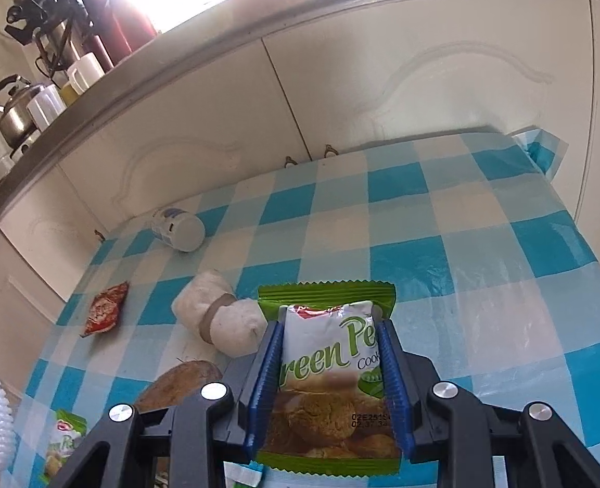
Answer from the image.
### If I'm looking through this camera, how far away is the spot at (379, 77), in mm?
311mm.

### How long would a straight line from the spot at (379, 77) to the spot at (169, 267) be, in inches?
It's about 12.1in.

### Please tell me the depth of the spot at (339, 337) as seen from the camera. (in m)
Close to 0.109m.

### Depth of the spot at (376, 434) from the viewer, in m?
Maybe 0.095m.

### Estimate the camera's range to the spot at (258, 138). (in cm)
Somewhere near 38.2cm.

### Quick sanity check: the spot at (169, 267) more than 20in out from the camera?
no

